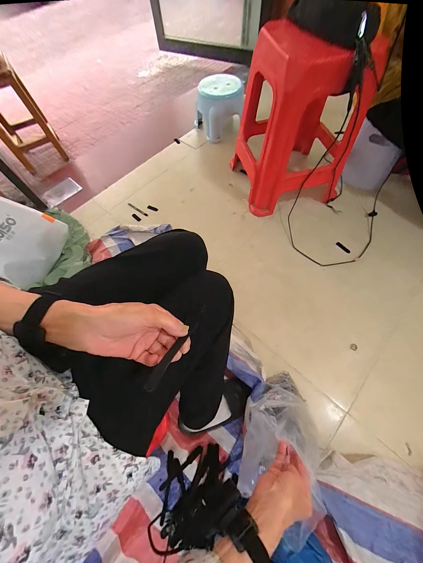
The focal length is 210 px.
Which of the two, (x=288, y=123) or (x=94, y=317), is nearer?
(x=94, y=317)

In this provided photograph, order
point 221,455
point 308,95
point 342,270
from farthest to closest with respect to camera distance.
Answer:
point 342,270 > point 308,95 > point 221,455

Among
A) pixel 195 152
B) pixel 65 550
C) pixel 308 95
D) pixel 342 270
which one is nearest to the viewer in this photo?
pixel 65 550

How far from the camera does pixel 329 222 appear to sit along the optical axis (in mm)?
931

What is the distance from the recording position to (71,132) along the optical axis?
4.169ft

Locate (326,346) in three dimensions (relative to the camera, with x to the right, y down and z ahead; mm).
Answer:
(374, 211, 693)

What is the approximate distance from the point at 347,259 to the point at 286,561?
846 mm

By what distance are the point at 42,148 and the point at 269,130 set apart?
3.836ft

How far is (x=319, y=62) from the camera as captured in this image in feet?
1.94

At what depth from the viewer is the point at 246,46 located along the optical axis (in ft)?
5.75

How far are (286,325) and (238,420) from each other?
13.22 inches

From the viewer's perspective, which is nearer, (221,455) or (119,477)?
(119,477)

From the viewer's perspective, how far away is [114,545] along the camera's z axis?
0.50 meters

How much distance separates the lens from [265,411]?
0.46 m

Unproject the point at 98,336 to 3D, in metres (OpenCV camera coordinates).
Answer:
(-0.132, 0.064, 0.247)

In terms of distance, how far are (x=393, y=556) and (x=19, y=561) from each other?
758 millimetres

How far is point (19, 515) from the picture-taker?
165 mm

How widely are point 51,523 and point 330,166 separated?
1094 mm

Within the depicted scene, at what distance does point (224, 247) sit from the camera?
864mm

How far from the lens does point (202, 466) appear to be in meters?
0.56

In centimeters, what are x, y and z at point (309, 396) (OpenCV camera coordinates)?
(29.1, 34.2, 63.3)

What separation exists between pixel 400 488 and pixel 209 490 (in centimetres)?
47.5

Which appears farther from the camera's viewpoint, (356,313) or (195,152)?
(195,152)
